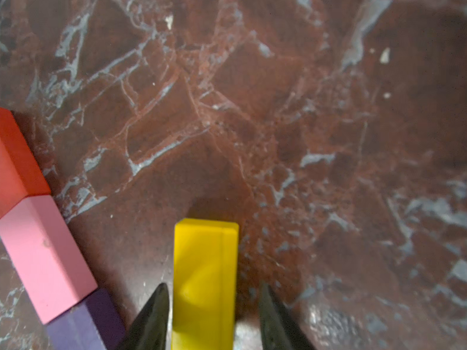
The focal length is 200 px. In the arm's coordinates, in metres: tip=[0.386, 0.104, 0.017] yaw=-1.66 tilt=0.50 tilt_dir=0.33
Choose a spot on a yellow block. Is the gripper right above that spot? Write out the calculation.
Yellow block: pixel (205, 281)
Where the gripper would land: (213, 291)
Offset right in the picture: about -0.003 m
Offset up in the picture: about 0.008 m
Picture right, in the arm's axes = (cos(yaw), sin(yaw)) = (cos(-1.66), sin(-1.66)) = (-0.089, -0.996)
Picture up, in the arm's axes = (-sin(yaw), cos(yaw)) = (0.996, -0.089)
Move = offset right * picture right + offset up * picture up = -0.003 * (-0.089, -0.996) + 0.008 * (0.996, -0.089) = (0.008, 0.002) m
New position = tip + move = (0.386, 0.104) + (0.008, 0.002) = (0.394, 0.106) m
Distance to move = sqrt(0.008^2 + 0.002^2) = 0.008 m
Lined up (within 0.02 m)? 0.008 < 0.02, so yes
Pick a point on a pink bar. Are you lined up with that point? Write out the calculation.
Pink bar: pixel (45, 257)
Where the gripper would land: (213, 291)
Offset right in the picture: about -0.090 m
Offset up in the picture: about 0.010 m
Picture right, in the arm's axes = (cos(yaw), sin(yaw)) = (cos(-1.66), sin(-1.66)) = (-0.089, -0.996)
Picture up, in the arm's axes = (-sin(yaw), cos(yaw)) = (0.996, -0.089)
Move = offset right * picture right + offset up * picture up = -0.090 * (-0.089, -0.996) + 0.010 * (0.996, -0.089) = (0.018, 0.089) m
New position = tip + move = (0.386, 0.104) + (0.018, 0.089) = (0.404, 0.193) m
Distance to move = sqrt(0.018^2 + 0.089^2) = 0.091 m
Lined up (within 0.02 m)? 0.091 >= 0.02, so no
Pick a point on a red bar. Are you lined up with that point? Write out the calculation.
Red bar: pixel (1, 159)
Where the gripper would land: (213, 291)
Offset right in the picture: about -0.121 m
Offset up in the picture: about 0.058 m
Picture right, in the arm's axes = (cos(yaw), sin(yaw)) = (cos(-1.66), sin(-1.66)) = (-0.089, -0.996)
Picture up, in the arm's axes = (-sin(yaw), cos(yaw)) = (0.996, -0.089)
Move = offset right * picture right + offset up * picture up = -0.121 * (-0.089, -0.996) + 0.058 * (0.996, -0.089) = (0.069, 0.115) m
New position = tip + move = (0.386, 0.104) + (0.069, 0.115) = (0.455, 0.219) m
Distance to move = sqrt(0.069^2 + 0.115^2) = 0.134 m
Lined up (within 0.02 m)? 0.134 >= 0.02, so no
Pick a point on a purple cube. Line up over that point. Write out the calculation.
Purple cube: pixel (82, 328)
Where the gripper would land: (213, 291)
Offset right in the picture: about -0.068 m
Offset up in the picture: about -0.023 m
Picture right, in the arm's axes = (cos(yaw), sin(yaw)) = (cos(-1.66), sin(-1.66)) = (-0.089, -0.996)
Picture up, in the arm's axes = (-sin(yaw), cos(yaw)) = (0.996, -0.089)
Move = offset right * picture right + offset up * picture up = -0.068 * (-0.089, -0.996) + (-0.023) * (0.996, -0.089) = (-0.017, 0.070) m
New position = tip + move = (0.386, 0.104) + (-0.017, 0.070) = (0.369, 0.174) m
Distance to move = sqrt((-0.017)^2 + 0.070^2) = 0.072 m
Already lined up (within 0.02 m)? 0.072 >= 0.02, so no
